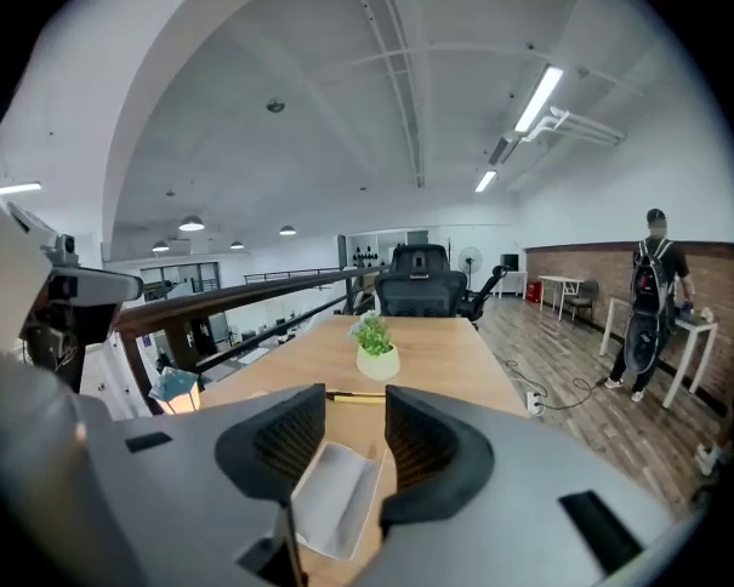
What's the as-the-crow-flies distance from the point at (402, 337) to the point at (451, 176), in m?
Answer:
5.15 m
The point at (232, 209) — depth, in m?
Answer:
4.44 m
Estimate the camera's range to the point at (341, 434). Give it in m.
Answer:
0.29 m
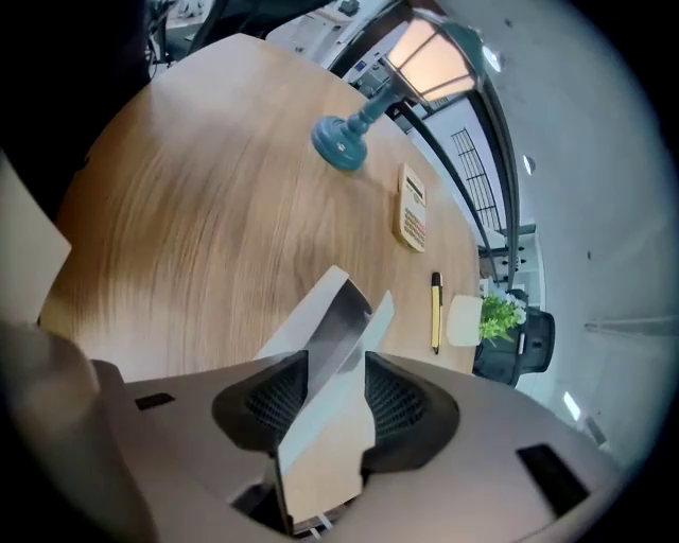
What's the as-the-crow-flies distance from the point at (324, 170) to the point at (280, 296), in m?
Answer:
0.14 m
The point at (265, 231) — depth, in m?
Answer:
0.12 m
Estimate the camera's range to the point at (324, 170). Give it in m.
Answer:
0.16 m
